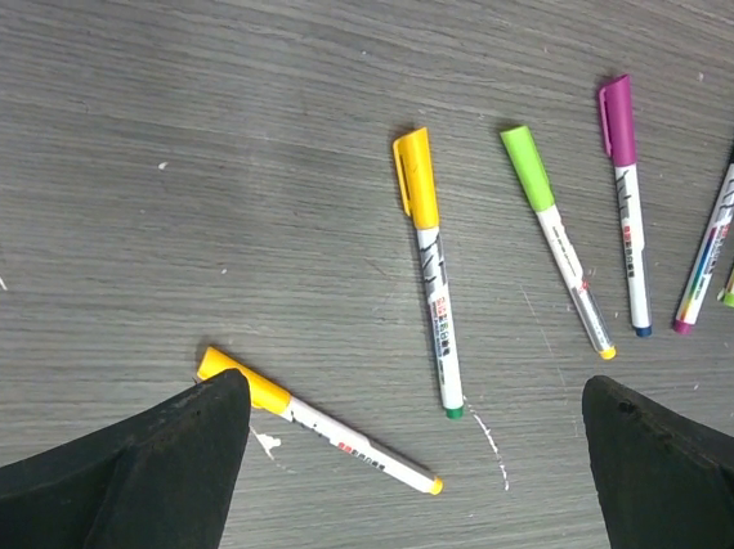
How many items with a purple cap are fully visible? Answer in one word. One
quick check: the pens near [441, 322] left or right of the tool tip right
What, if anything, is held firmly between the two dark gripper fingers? Nothing
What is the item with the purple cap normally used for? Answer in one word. Drawing
